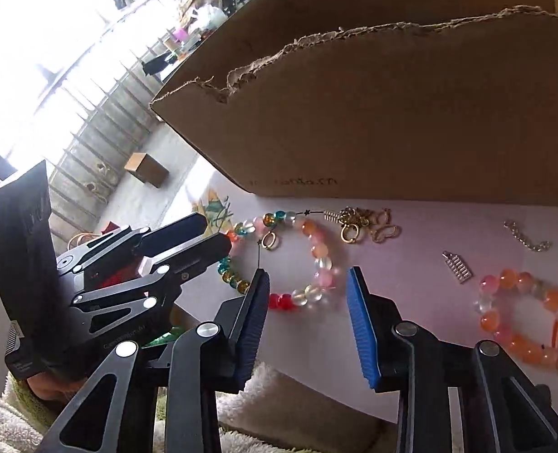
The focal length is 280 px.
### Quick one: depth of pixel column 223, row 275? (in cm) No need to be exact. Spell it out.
Twenty centimetres.

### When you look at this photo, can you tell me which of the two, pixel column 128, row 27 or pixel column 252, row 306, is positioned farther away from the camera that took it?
Pixel column 128, row 27.

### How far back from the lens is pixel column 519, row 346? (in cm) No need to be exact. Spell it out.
Eight centimetres.

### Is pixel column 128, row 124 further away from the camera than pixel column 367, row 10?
Yep.

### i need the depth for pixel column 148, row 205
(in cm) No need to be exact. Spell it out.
One hundred forty-six centimetres.

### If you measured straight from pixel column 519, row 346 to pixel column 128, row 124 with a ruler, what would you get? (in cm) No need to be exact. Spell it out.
Two hundred fifty-eight centimetres.

